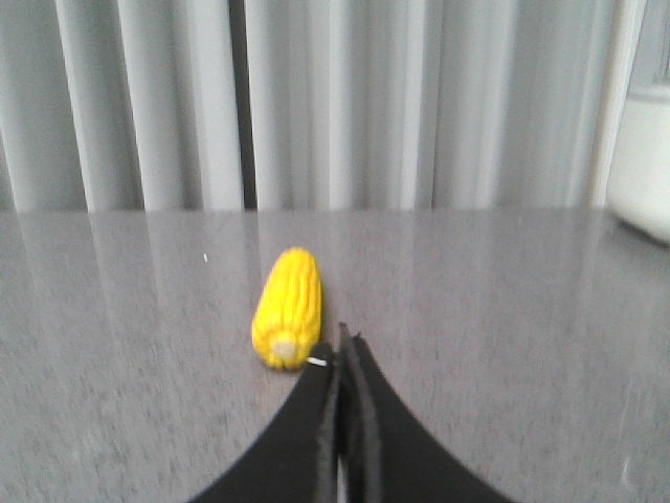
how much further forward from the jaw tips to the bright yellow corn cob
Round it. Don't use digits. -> twenty-three centimetres
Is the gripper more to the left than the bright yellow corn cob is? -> no
